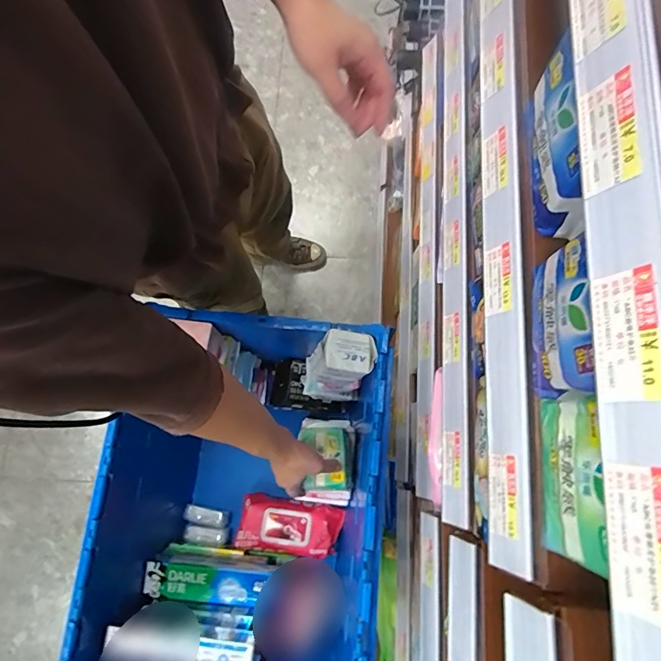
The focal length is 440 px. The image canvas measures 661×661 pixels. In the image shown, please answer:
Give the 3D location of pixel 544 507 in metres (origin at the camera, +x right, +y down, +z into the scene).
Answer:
(0.159, 0.132, 0.328)

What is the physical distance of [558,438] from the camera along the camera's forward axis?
31.5 cm

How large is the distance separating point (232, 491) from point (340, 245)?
1.03m

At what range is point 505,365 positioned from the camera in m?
0.38

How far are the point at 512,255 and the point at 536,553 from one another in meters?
0.24

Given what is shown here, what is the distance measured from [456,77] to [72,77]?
0.55 metres

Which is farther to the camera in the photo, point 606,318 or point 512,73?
point 512,73

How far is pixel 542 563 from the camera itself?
1.069 ft

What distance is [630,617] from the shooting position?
0.19m

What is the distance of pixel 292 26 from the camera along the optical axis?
0.43m

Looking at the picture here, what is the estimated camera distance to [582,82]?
0.25 m

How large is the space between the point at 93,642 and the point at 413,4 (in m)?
1.39

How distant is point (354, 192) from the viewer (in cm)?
173.2

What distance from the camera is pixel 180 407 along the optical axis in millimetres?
444

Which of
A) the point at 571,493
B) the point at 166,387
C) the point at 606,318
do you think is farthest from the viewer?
the point at 166,387

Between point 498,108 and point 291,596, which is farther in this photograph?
point 291,596

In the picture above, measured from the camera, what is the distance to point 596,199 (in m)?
0.24

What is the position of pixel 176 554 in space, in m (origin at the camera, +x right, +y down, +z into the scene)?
(-0.293, 0.427, 0.842)

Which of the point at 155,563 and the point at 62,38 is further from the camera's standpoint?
the point at 155,563

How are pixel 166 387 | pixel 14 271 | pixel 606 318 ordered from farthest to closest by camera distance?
1. pixel 166 387
2. pixel 14 271
3. pixel 606 318

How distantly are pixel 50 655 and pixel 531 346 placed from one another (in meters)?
1.75

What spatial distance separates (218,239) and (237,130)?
0.16m

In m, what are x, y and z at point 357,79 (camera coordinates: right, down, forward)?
(0.031, -0.287, 0.504)
